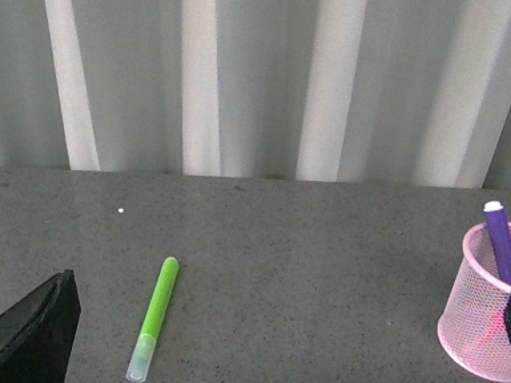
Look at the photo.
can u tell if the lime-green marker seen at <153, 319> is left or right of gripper Left
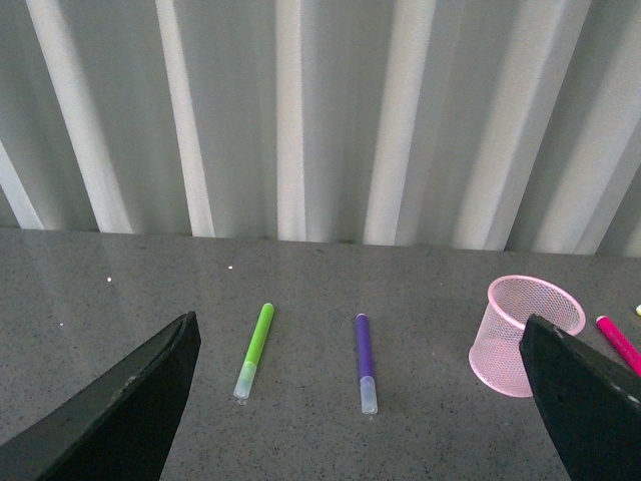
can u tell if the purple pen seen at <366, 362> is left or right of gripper Right
